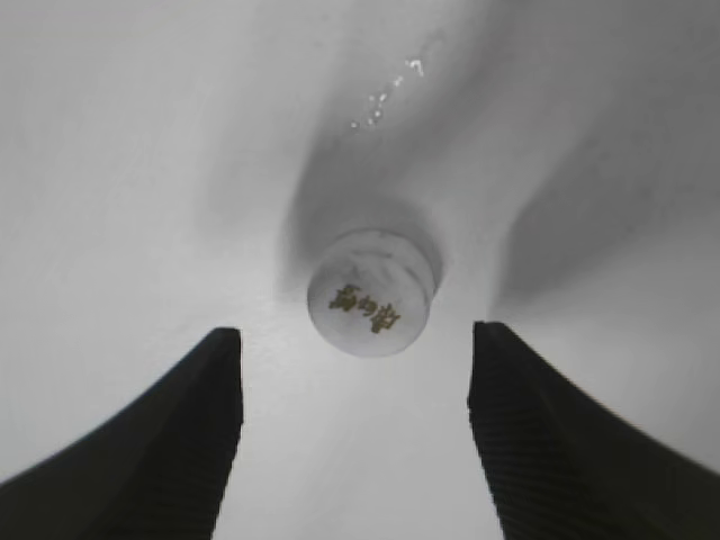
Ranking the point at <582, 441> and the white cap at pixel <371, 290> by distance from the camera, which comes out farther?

white cap at pixel <371, 290>

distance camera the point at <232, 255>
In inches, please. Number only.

5.5

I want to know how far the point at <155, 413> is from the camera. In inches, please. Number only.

3.3

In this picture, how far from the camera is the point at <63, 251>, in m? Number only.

0.149

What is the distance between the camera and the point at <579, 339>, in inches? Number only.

5.2

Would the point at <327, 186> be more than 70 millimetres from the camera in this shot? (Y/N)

Y

